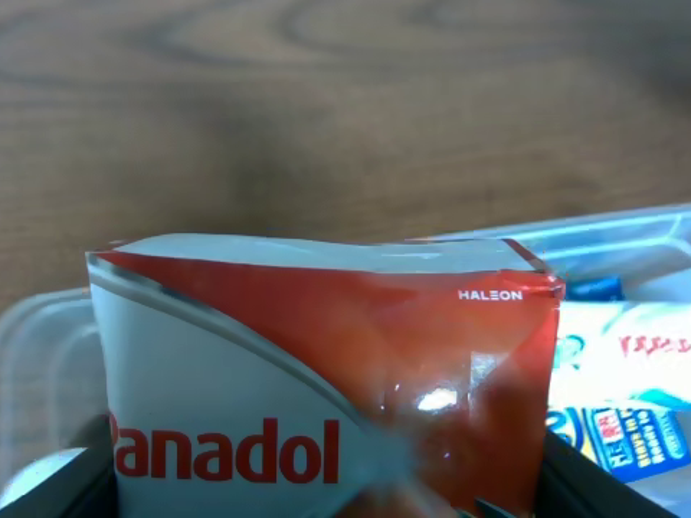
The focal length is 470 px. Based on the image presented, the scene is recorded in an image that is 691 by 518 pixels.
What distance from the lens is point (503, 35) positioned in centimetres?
36.8

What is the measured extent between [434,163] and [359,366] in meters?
0.268

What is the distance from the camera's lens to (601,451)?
0.782ft

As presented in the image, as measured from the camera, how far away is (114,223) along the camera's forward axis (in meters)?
0.257

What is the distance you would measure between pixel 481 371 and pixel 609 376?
7.54 inches

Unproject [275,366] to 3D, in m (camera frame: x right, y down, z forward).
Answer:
(-0.010, 0.015, 0.064)

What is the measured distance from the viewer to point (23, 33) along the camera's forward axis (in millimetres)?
284

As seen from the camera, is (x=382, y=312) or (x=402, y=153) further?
(x=402, y=153)

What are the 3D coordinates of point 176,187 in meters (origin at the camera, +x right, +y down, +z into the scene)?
(-0.101, -0.042, 0.272)

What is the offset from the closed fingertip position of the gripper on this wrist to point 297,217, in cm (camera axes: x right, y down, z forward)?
(-2.2, -5.9, 18.7)

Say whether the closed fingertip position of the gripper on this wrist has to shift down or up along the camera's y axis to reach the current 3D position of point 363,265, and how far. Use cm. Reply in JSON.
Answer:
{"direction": "up", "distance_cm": 3.3}

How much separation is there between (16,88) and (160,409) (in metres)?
0.298

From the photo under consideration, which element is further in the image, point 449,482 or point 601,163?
point 601,163

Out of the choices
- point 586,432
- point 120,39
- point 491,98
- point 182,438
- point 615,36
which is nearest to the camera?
point 182,438

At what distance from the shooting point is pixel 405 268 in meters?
0.070

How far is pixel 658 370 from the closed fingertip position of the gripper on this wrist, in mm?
204

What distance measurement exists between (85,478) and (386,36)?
34.8 centimetres

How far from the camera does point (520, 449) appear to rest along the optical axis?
6.8 cm

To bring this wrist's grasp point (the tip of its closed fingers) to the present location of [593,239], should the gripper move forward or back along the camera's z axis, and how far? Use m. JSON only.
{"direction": "forward", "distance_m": 0.138}

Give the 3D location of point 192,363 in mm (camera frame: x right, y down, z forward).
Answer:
(-21, 14, 64)

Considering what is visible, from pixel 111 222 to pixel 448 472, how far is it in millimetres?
246

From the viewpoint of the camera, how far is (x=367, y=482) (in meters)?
0.065

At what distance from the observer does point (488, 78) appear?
0.351 m

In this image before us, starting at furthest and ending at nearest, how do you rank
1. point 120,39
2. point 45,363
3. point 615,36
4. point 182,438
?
point 615,36 > point 120,39 > point 45,363 > point 182,438

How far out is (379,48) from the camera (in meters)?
0.339

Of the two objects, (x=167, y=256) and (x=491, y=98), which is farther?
(x=491, y=98)

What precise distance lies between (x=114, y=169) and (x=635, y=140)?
14.41 inches
